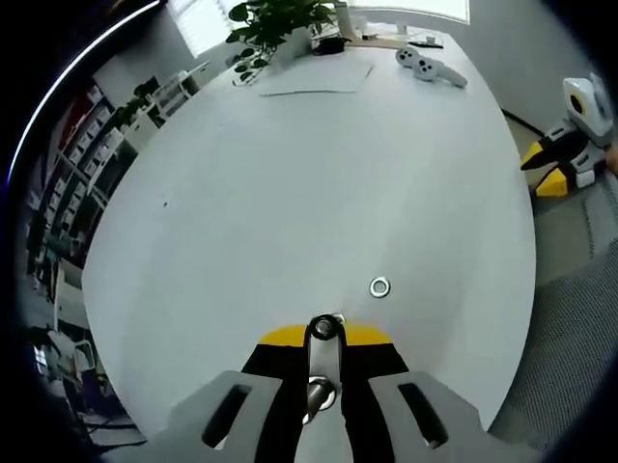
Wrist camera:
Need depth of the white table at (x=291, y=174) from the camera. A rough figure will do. Somewhere near 10in.
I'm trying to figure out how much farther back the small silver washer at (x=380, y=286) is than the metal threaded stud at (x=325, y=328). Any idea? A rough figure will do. About 2in further away.
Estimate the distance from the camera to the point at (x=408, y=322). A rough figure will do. About 6in from the camera.
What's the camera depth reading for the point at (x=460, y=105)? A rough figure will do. Estimated at 10in.
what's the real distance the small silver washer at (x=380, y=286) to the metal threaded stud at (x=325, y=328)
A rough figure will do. Estimated: 3in.
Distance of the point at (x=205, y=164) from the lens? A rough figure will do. Roughly 13in from the viewpoint.
